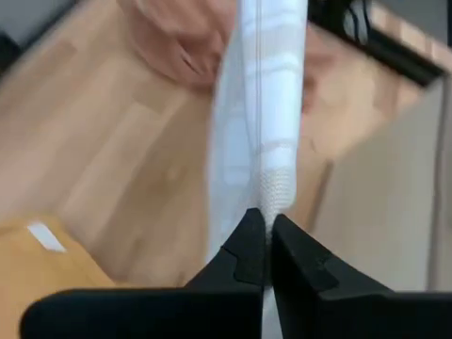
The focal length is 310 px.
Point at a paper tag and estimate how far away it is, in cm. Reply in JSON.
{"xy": [39, 229], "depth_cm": 29.6}
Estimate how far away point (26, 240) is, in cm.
28.9
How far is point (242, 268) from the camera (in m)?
0.065
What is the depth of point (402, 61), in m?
0.605
